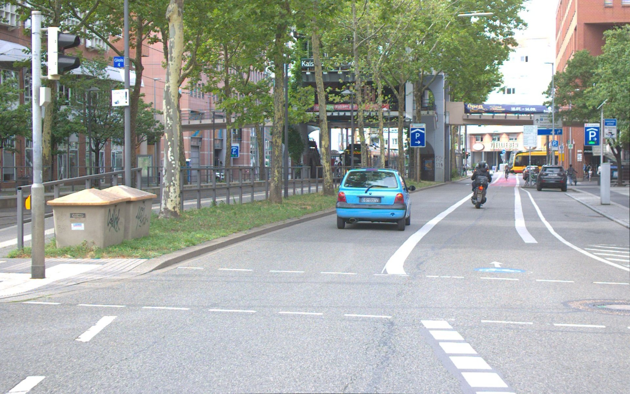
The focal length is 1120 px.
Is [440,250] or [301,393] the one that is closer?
[301,393]

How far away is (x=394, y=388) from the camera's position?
7.75 meters

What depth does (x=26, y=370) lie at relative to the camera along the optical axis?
816cm

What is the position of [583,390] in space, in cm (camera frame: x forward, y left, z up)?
(784, -189, -137)

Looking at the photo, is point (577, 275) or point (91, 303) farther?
point (577, 275)

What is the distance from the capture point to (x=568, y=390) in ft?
25.6

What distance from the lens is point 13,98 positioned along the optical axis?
64.4 meters

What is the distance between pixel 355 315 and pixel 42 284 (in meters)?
4.19

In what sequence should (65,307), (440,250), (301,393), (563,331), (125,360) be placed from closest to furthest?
1. (301,393)
2. (125,360)
3. (563,331)
4. (65,307)
5. (440,250)

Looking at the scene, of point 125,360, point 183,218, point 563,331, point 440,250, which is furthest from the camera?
point 183,218

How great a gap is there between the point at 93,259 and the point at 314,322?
20.8 feet

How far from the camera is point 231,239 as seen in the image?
20.0 metres

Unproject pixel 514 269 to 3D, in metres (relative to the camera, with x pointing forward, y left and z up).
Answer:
(16.42, -2.95, -1.11)

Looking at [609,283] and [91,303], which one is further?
[609,283]

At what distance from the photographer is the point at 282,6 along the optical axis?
34.0 m

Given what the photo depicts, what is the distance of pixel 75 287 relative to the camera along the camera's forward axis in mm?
13214

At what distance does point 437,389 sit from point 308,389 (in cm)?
91

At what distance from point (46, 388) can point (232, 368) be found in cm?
146

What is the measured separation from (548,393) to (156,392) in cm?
266

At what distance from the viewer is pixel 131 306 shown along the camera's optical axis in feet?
38.8

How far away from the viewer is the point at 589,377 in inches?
327

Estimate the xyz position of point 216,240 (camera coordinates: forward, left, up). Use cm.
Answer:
(1980, 171, -84)

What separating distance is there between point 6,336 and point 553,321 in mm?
5315
